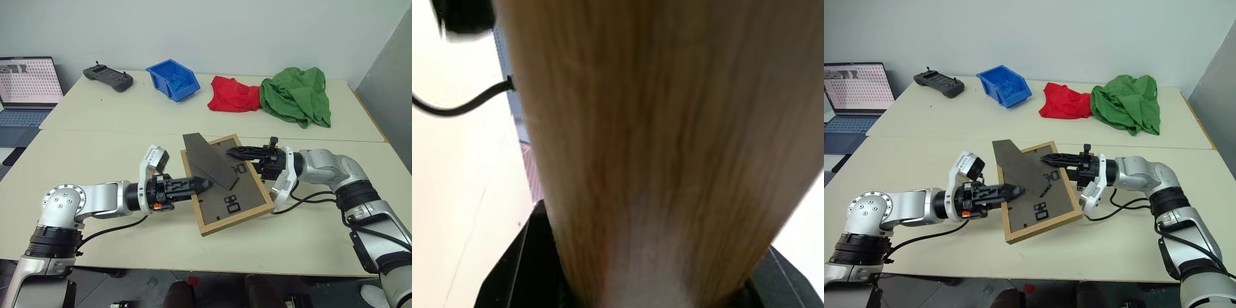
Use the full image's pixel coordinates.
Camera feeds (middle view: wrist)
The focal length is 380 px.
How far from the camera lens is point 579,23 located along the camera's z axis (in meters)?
0.036

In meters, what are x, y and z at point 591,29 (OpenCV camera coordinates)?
(-0.003, -0.012, 0.036)

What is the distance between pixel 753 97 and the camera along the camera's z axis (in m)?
0.041

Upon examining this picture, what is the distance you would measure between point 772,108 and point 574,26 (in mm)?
23

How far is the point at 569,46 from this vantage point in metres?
0.037

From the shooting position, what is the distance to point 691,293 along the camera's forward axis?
0.202 feet

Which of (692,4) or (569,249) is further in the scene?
(569,249)

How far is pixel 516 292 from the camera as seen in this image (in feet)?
0.195

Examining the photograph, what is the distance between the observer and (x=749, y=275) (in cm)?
6.3

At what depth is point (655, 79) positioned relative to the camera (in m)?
0.038

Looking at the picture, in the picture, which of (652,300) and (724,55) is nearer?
(724,55)

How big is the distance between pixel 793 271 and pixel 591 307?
0.035 m

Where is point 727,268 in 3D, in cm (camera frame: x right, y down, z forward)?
(1.7, 1.8, 5.9)

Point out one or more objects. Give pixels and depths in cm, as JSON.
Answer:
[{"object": "wood rail", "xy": [673, 127], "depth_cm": 4.2}]

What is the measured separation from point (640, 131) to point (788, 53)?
0.054 feet

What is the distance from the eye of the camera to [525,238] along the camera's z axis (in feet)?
0.226
